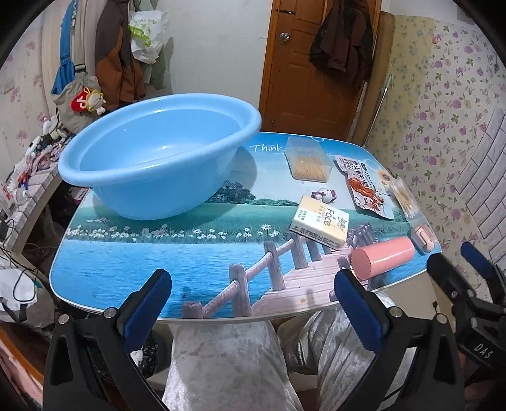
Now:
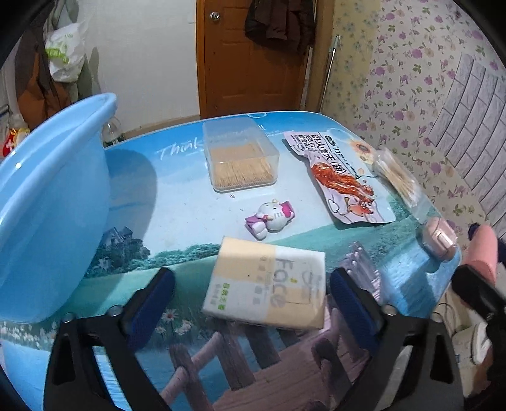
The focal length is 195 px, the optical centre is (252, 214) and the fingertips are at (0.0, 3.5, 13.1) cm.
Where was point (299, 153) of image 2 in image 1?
[342, 169]
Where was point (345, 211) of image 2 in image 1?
[363, 204]
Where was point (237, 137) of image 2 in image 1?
[307, 151]
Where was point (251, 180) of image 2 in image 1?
[314, 177]
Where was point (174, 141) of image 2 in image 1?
[263, 142]
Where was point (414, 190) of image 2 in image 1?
[412, 206]
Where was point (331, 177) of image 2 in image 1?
[359, 186]
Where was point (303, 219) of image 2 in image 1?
[340, 202]
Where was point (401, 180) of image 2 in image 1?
[405, 199]
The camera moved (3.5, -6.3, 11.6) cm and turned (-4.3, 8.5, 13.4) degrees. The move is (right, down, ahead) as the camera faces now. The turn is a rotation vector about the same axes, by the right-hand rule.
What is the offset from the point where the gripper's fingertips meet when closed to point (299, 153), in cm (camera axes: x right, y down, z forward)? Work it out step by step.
Same point in image 1: (342, 169)
Lens distortion: too large to triangulate
Depth ≈ 20.7 cm
Right of the camera ≈ 5.3 cm
Down from the camera ≈ -6.9 cm
From the fingertips = (right, down, depth) - fingertips = (5.3, -6.9, 20.7) - (0.0, 3.5, 13.1) = (5.3, -10.4, 7.6) cm
If I closed now, would that point be between the fingertips? no
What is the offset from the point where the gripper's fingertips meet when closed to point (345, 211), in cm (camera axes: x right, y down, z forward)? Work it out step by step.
Same point in image 1: (363, 204)
Lens distortion: too large to triangulate
Depth ≈ 14.9 cm
Right of the camera ≈ 7.8 cm
Down from the camera ≈ -0.2 cm
From the fingertips = (right, down, depth) - fingertips = (7.8, -0.2, 14.9) - (0.0, 3.5, 13.1) = (7.8, -3.7, 1.8) cm
If I closed now, would that point be between the fingertips? no
